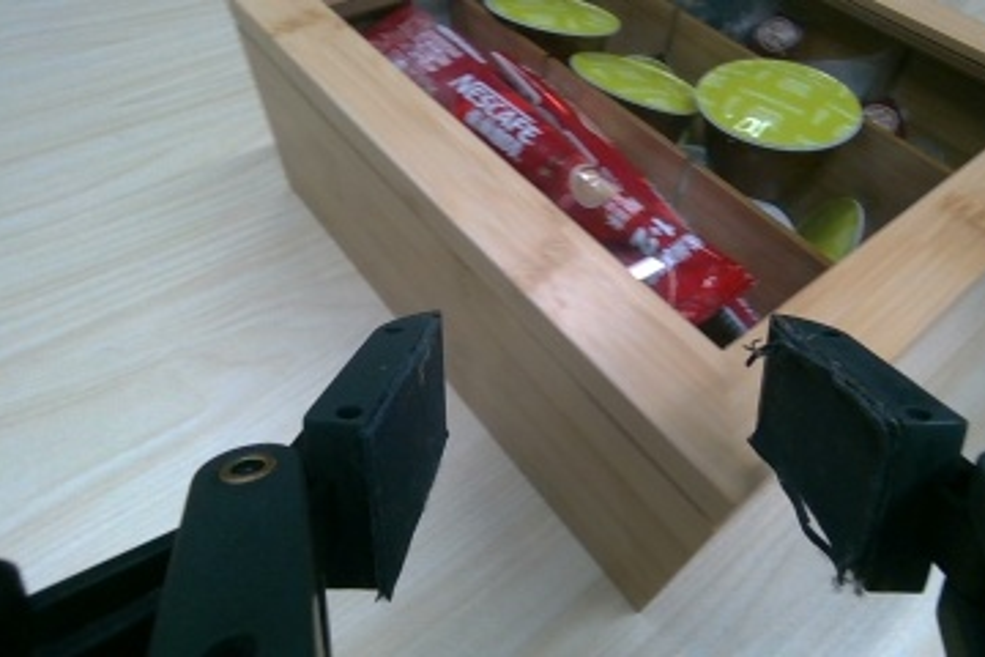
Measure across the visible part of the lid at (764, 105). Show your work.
Actual span: about 5.3 cm
Edge pixels: (699, 105), (857, 105)
Apparent span = 857 - 699 = 158 px
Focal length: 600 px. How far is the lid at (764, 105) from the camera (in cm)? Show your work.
Depth = focal length * actual span / apparent span = 600 * 5.3 / 158 = 20.1 cm
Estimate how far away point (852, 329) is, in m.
0.129
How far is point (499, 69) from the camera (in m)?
0.195
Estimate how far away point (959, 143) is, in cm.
24.2
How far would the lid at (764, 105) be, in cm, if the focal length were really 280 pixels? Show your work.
Depth = focal length * actual span / apparent span = 280 * 5.3 / 158 = 9.4 cm
